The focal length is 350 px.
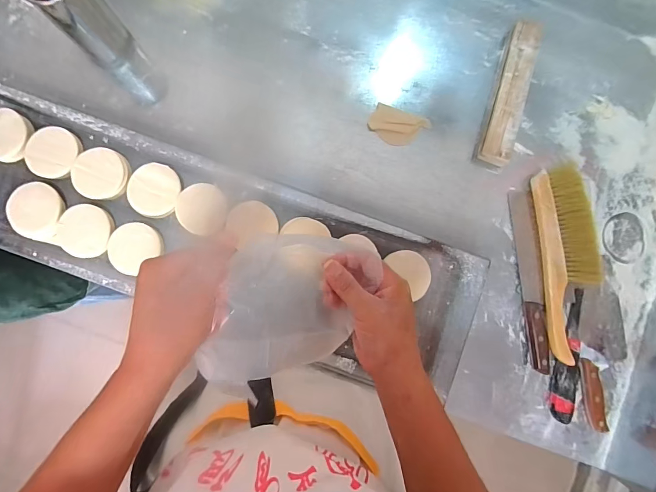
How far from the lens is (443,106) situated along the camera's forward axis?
66.5 cm

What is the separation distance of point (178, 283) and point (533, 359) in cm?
63.4

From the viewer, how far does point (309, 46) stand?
666 millimetres

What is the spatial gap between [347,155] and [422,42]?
0.274 meters

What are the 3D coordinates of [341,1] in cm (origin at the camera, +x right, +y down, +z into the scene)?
(2.5, -47.1, 67.4)

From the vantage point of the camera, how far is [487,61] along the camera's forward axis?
67.3cm

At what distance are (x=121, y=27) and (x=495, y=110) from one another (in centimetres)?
69.7

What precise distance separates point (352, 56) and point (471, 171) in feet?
1.032

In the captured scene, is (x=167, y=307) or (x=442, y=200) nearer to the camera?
(x=167, y=307)

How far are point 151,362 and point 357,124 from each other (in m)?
0.524

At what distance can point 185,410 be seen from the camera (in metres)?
0.487

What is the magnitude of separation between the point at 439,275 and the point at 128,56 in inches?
27.99

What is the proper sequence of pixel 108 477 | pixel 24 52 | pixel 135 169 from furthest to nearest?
pixel 24 52 → pixel 135 169 → pixel 108 477

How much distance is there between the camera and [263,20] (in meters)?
0.670

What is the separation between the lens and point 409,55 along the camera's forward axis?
0.678 metres

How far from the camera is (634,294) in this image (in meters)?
0.661

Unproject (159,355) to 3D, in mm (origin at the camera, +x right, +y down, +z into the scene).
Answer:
(-143, 93, 297)

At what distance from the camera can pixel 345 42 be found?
672mm

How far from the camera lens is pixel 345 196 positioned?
64.6cm

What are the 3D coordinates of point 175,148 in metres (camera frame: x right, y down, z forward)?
(-0.276, -0.177, 0.632)

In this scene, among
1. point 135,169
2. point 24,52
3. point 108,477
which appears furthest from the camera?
point 24,52

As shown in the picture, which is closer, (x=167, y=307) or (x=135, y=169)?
(x=167, y=307)

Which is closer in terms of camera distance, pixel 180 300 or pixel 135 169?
pixel 180 300
